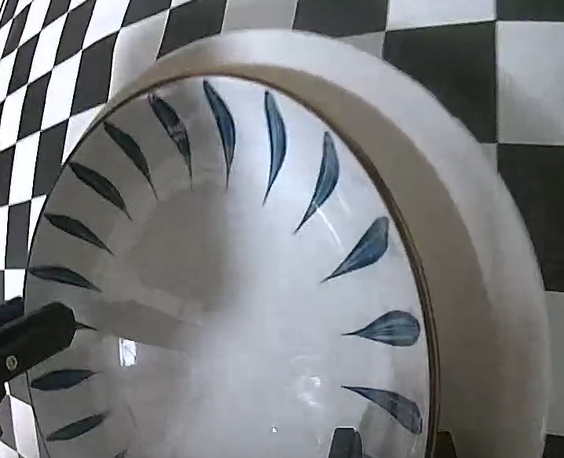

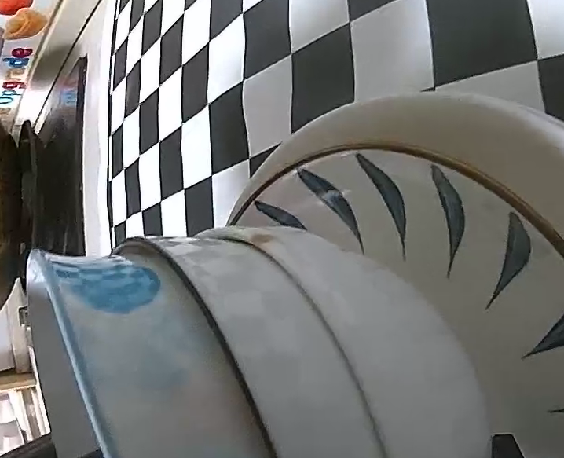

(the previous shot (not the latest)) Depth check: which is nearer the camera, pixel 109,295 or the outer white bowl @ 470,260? outer white bowl @ 470,260
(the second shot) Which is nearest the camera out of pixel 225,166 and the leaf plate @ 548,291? leaf plate @ 548,291
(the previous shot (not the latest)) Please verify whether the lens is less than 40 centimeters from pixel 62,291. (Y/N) Y
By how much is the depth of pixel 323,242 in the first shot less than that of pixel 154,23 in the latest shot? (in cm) 19.4
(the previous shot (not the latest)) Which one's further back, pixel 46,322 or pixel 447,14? pixel 46,322
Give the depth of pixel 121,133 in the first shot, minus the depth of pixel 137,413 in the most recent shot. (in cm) 10.7
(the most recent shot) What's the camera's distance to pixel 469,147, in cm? 10.7
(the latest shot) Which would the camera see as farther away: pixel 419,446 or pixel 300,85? pixel 300,85
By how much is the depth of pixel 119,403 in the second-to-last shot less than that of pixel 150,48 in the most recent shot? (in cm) 15.4
